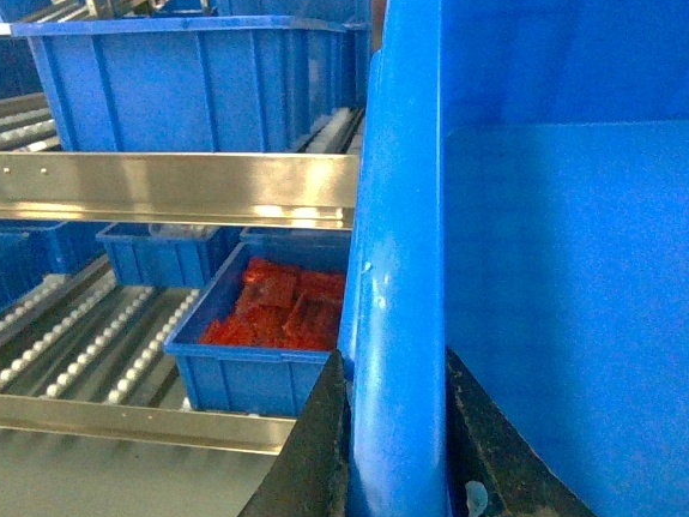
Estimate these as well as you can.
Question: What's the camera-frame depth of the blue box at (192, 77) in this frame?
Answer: The range from the camera to the blue box at (192, 77) is 59.0 cm.

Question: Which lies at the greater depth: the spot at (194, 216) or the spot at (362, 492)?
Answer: Checking the spot at (194, 216) against the spot at (362, 492), the farther from the camera turns out to be the spot at (194, 216).

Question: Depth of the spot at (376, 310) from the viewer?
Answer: The distance from the camera to the spot at (376, 310) is 8.6 cm.

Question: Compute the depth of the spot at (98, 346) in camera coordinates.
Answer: From the viewpoint of this photo, the spot at (98, 346) is 121.3 cm away.

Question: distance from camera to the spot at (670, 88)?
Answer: The camera is separated from the spot at (670, 88) by 26.4 cm.

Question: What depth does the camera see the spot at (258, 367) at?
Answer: Looking through the camera, the spot at (258, 367) is about 92.5 cm away.

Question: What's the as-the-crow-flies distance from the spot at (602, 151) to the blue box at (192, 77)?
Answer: From the spot at (602, 151) to the blue box at (192, 77) it is 48.1 cm.

